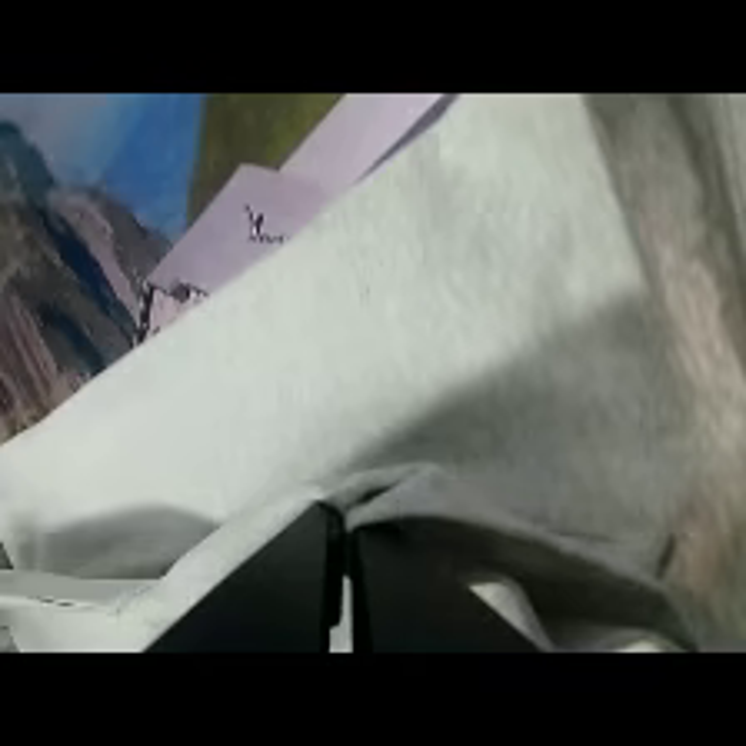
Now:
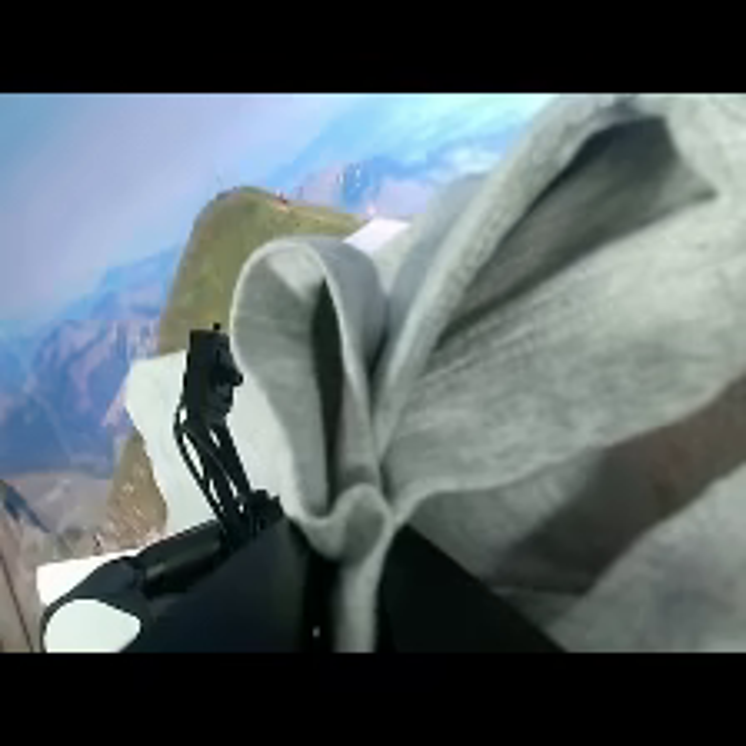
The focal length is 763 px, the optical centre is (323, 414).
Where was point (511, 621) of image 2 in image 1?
on the gripper
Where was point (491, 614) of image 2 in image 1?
on the gripper
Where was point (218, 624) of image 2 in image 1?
on the gripper
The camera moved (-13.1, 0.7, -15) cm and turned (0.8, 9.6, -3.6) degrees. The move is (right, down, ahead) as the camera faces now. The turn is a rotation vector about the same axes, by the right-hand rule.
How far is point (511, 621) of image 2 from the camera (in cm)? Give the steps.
Match in image 1: it moves with the camera, so can't triangulate
Estimated depth ~ 13.3 cm
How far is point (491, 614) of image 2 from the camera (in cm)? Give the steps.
Match in image 1: it moves with the camera, so can't triangulate
Estimated depth ~ 13.6 cm
